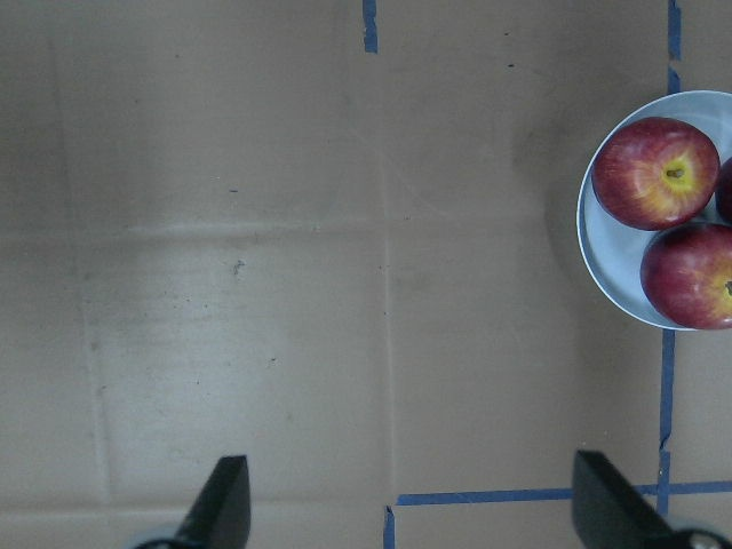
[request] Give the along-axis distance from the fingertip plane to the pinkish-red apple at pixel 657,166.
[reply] Still 20.5 centimeters.
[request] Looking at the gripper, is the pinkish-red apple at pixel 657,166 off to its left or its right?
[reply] Right!
